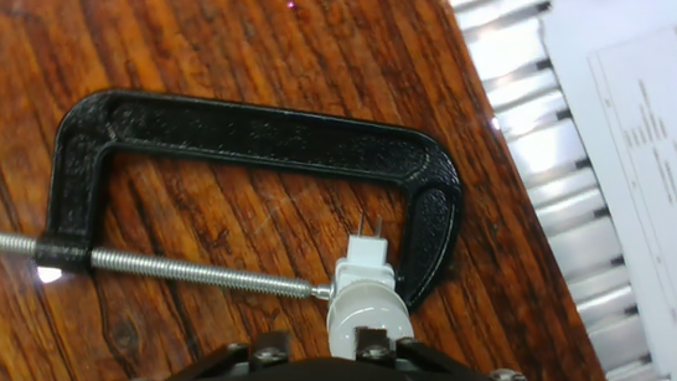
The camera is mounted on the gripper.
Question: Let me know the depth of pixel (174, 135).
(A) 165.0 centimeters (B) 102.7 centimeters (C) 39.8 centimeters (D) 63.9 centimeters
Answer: C

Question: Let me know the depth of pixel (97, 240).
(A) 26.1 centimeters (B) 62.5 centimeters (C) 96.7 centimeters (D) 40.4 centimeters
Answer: D

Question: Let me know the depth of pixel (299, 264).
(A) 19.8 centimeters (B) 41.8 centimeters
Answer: B

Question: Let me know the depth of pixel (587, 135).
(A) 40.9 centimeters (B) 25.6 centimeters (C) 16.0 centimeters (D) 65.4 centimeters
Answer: A

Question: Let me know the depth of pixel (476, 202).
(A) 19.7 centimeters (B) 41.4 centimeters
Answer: B

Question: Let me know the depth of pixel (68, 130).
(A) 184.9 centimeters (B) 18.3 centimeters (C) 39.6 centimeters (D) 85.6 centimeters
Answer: C

